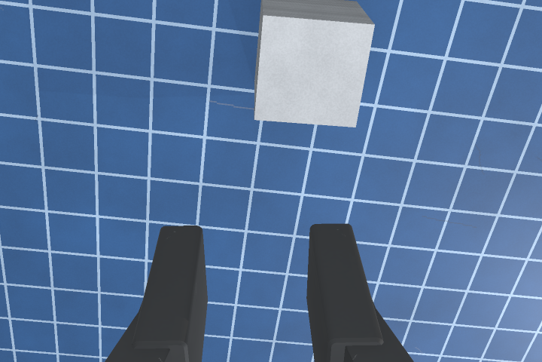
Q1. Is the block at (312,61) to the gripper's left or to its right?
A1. My answer: right.

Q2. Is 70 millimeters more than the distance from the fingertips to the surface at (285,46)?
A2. No.

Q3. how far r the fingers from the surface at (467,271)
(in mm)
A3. That's about 263 millimeters.

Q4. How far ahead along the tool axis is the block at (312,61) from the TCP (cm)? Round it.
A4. Something like 13 centimeters.

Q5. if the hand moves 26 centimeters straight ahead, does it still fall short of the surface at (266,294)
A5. No.

